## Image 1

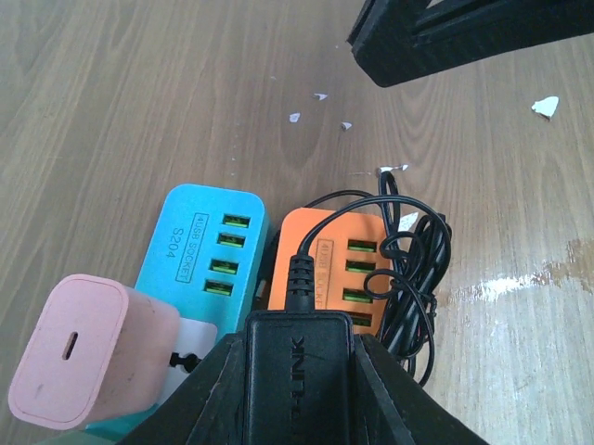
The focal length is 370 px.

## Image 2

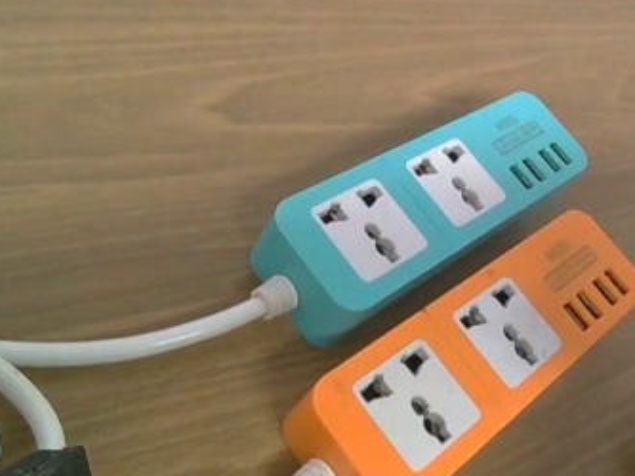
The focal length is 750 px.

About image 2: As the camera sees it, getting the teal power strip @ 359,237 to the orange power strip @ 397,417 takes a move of 1.5 cm right, 5.6 cm down and 3.1 cm back.
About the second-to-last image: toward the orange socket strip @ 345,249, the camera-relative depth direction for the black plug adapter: farther
